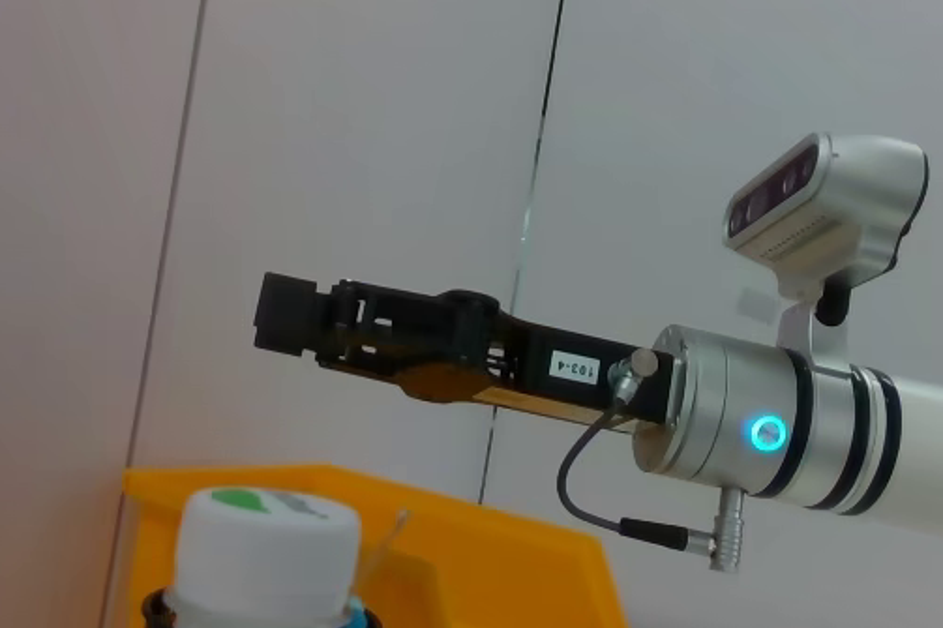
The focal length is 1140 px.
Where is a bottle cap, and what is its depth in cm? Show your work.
Position in the image: (267, 542)
Endpoints: (179, 540), (355, 569)
Size in pixels = √((355 - 179)² + (569 - 540)²) = 178 px
True size ≈ 3.1 cm
Depth = focal length × true size / size in pixels = 1140 × 3.1 / 178 = 19.9 cm
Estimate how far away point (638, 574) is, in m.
0.88
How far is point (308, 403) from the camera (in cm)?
69.5
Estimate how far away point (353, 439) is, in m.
0.75
